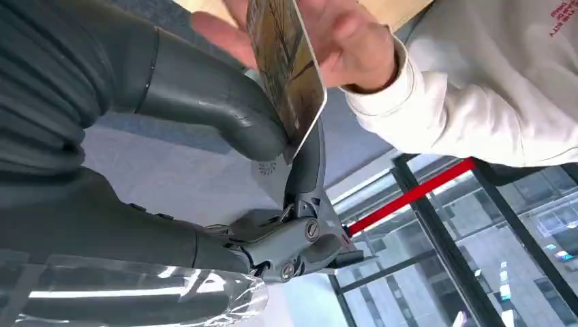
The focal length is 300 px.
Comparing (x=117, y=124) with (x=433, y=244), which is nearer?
(x=117, y=124)

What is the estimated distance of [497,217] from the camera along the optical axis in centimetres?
285.4

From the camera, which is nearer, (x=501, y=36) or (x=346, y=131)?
(x=501, y=36)

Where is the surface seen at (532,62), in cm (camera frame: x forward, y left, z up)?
(49.5, -41.3, 17.6)

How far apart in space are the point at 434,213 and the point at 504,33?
2955 millimetres

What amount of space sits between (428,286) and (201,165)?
267.9cm

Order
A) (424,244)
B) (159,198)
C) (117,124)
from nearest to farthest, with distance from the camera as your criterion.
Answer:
(117,124), (159,198), (424,244)

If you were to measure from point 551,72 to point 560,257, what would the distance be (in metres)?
2.980

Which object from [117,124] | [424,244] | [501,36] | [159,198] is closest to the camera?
[501,36]

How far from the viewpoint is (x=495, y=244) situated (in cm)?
282.1

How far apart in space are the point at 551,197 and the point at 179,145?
320.0cm

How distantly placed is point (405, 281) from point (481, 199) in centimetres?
120.2

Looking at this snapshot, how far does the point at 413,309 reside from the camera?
3.184 m

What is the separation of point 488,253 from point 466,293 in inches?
17.65

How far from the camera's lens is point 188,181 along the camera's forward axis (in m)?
2.314

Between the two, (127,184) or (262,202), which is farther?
(262,202)

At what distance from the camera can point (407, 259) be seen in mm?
3319

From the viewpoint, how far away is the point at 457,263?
2943 millimetres

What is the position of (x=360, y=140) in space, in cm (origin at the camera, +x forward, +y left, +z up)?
(288.3, -69.0, 24.5)

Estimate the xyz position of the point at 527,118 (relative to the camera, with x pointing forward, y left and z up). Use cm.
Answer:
(48.9, -40.0, 7.9)

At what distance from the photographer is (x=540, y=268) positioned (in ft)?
8.472

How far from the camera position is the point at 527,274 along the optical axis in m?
2.635

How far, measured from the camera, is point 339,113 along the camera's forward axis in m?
2.291
